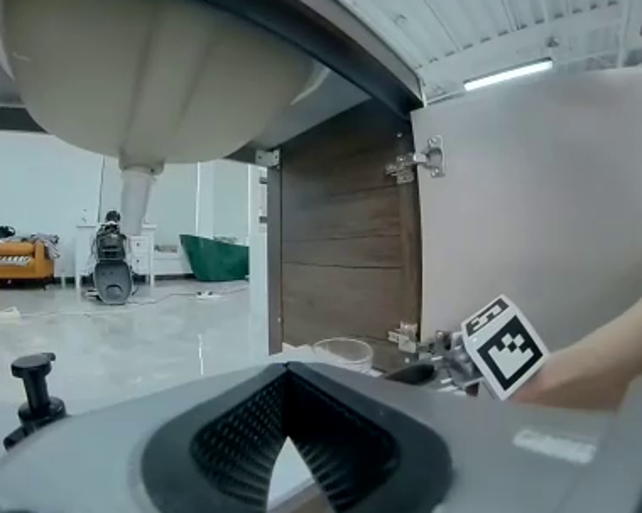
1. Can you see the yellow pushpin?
No
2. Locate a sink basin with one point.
(x=154, y=68)
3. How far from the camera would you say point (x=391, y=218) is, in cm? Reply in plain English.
About 45 centimetres.
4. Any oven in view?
No
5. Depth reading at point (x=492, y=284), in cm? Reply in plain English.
Maybe 33 centimetres.
